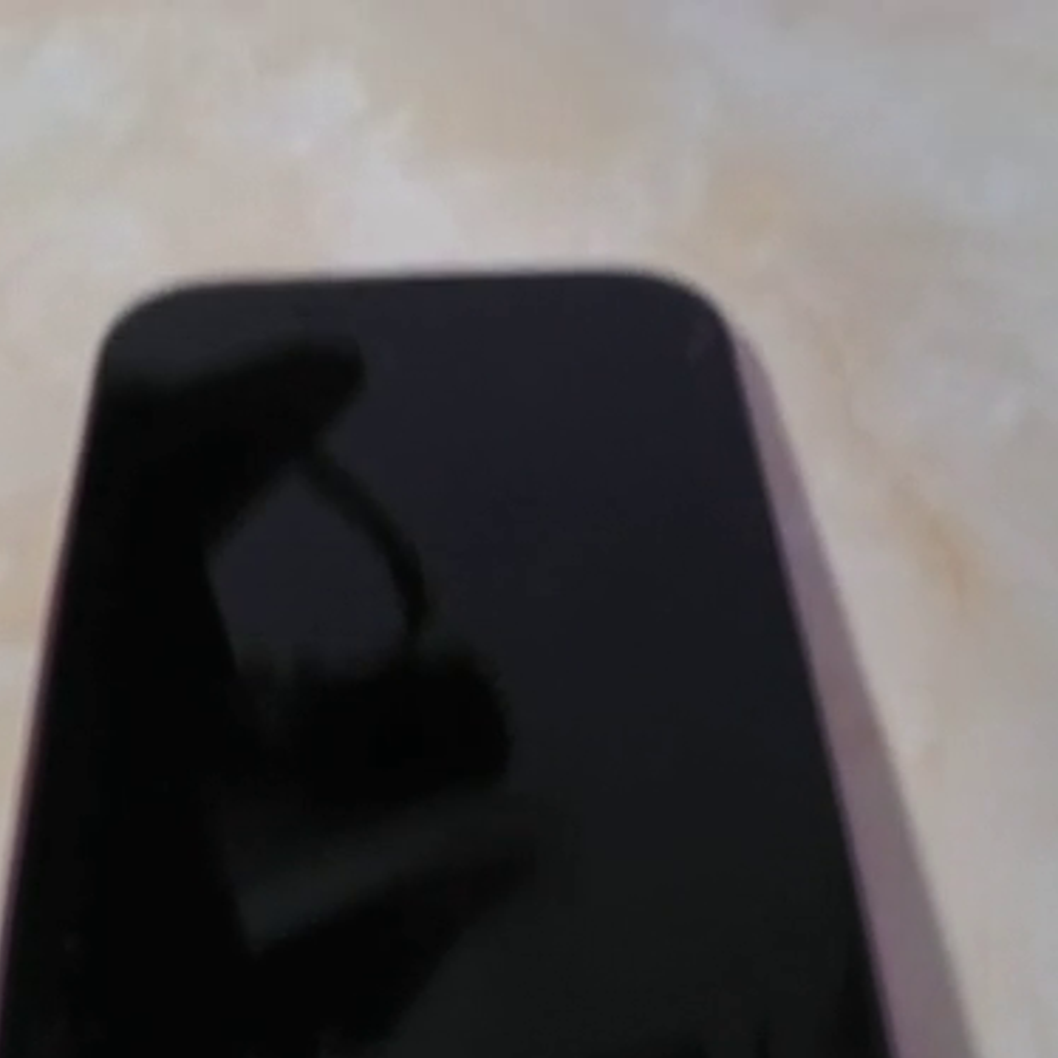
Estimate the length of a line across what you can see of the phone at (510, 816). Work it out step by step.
Physical size ~ 7.5 cm
Edges: (24, 816), (841, 816)
Apparent size = 841 - 24 = 817 px
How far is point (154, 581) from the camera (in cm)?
14.3
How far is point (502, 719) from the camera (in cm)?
13.5
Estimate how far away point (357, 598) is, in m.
0.142
